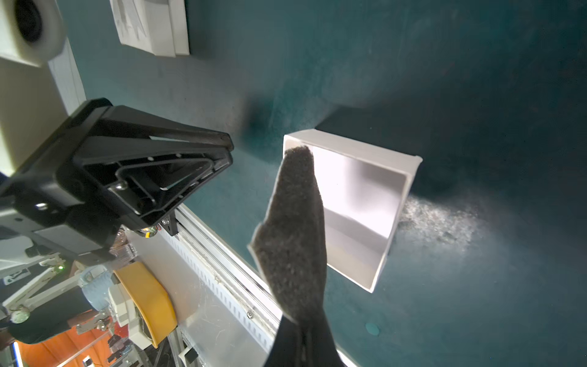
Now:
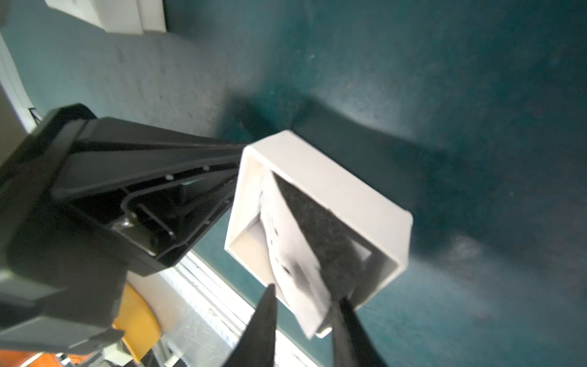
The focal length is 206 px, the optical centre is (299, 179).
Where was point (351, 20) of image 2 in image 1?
[284, 36]
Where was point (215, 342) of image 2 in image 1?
[221, 313]
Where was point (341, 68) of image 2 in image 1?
[283, 63]
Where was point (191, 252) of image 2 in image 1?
[202, 223]
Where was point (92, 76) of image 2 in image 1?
[139, 90]
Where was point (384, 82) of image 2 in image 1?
[303, 68]
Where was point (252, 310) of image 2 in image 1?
[247, 266]
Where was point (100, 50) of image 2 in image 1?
[147, 70]
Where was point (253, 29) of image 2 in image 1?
[237, 46]
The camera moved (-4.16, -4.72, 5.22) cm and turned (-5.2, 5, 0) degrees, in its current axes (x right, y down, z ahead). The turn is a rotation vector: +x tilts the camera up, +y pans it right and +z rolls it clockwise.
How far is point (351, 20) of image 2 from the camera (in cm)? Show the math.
Match in image 1: (284, 36)
Lens distortion: small, but non-square pixels can throw off triangulation
Depth by eye ≈ 7.8 cm
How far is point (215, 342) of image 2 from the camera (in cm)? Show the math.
Match in image 1: (221, 313)
Lens distortion: small, but non-square pixels can throw off triangulation
Depth by eye ≈ 32.2 cm
